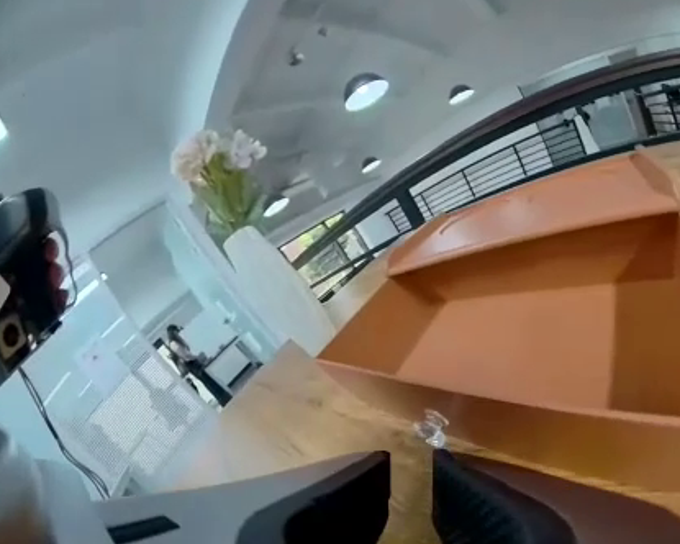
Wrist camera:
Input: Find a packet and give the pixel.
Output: I don't see the packet anywhere in the frame.
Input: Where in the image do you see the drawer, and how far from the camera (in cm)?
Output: [569, 335], 11.5cm
